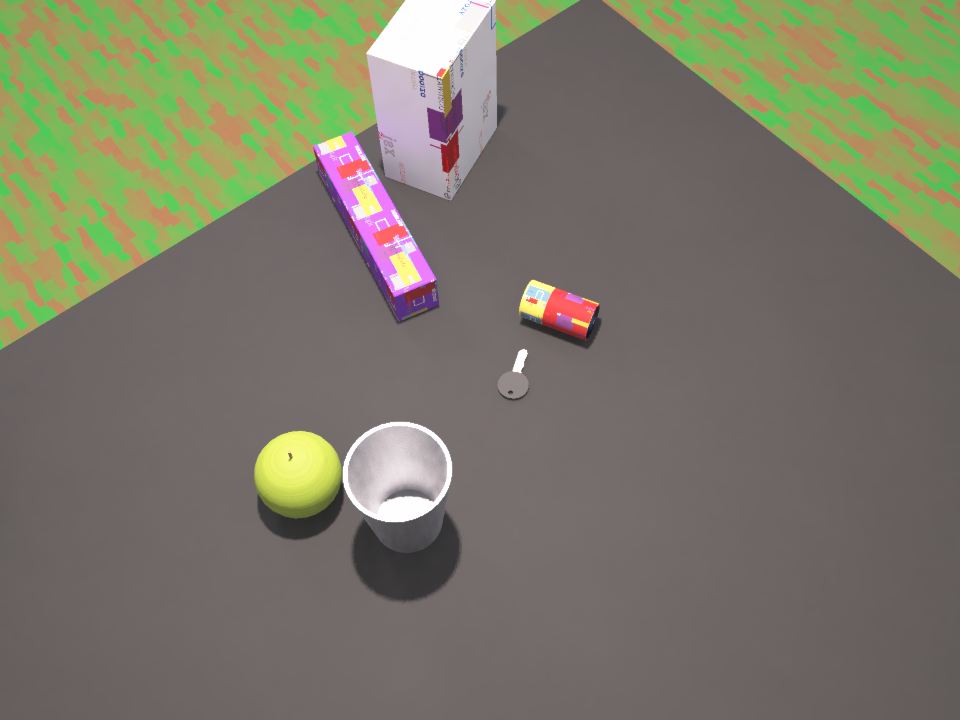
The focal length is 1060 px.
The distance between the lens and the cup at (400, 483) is 32.4 in.
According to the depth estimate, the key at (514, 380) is 34.6 in from the camera.
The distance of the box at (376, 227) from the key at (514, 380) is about 7.1 in.
